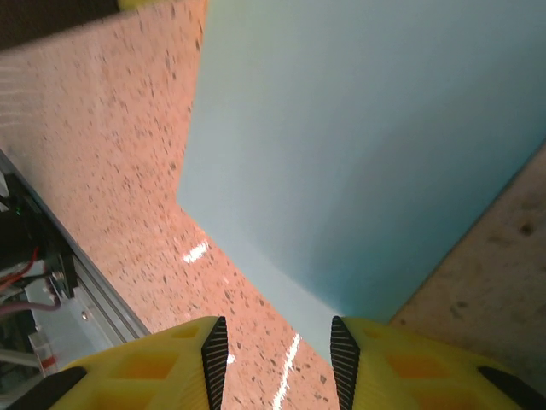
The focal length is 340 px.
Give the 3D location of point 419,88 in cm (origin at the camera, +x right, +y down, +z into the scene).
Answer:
(3.0, -2.5, 6.8)

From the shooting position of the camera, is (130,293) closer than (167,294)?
No

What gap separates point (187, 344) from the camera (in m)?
0.07

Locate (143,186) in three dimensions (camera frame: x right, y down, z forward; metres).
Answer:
(-0.067, -0.011, 0.171)

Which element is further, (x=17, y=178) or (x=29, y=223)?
(x=17, y=178)

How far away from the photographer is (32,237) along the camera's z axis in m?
0.36

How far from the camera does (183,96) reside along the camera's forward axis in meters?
0.12

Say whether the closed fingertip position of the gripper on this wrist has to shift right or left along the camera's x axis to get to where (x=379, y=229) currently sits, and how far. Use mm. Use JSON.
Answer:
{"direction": "right", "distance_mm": 25}

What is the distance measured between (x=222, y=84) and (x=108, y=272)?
0.680 ft

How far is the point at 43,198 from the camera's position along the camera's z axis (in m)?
0.35

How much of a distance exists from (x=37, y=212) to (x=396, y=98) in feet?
1.35

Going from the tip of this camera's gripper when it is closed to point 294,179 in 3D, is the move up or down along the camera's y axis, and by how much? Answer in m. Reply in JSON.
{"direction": "up", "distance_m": 0.043}

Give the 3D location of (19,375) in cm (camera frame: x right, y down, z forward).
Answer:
(-145.1, 94.9, 188.3)

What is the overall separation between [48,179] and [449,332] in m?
0.35

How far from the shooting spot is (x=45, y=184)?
1.067ft

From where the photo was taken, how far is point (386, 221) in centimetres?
8.2

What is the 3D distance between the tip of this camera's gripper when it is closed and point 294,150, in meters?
0.05

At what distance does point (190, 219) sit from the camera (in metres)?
0.15

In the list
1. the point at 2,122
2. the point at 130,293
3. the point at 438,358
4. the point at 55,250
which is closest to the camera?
the point at 438,358

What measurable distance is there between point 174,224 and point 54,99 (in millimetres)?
155

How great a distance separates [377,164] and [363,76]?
0.02 metres

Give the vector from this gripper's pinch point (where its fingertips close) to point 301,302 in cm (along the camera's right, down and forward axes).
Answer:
(0.8, -0.3, 1.9)

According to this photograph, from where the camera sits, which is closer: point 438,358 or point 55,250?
point 438,358

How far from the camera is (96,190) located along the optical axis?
22.4 cm

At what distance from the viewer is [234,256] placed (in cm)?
13.2

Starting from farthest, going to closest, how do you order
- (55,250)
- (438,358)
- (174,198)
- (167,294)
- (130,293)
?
1. (55,250)
2. (130,293)
3. (167,294)
4. (174,198)
5. (438,358)

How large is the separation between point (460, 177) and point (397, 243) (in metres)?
0.02
